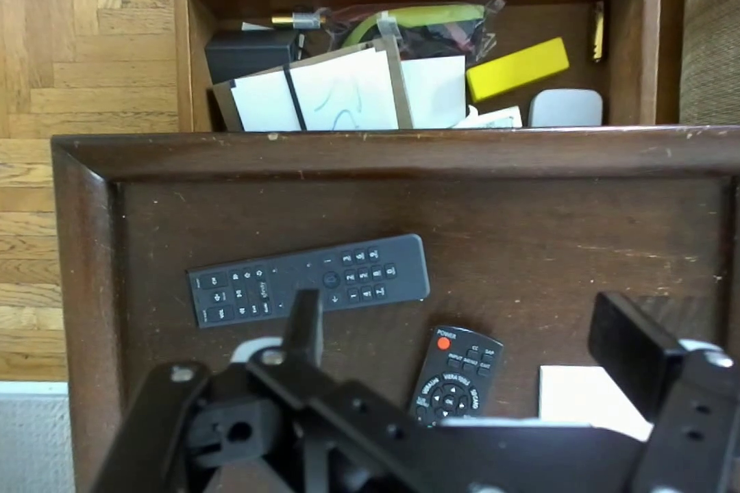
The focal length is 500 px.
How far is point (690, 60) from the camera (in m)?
0.866
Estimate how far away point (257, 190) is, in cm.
37.1
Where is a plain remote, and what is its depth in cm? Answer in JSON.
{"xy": [355, 270], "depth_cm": 34.8}
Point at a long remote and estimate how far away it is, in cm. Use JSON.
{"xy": [454, 376], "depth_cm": 34.9}
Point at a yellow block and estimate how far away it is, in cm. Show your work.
Pixel: (518, 69)
Endpoints: (469, 87), (566, 51)
Size in the image = sqrt((566 - 469)^2 + (87 - 51)^2) = 103 px
Actual size: about 8.4 cm
Depth = focal length * actual size / size in the image = 500 * 8.4 / 103 = 40.8 cm
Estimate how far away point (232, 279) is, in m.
0.360
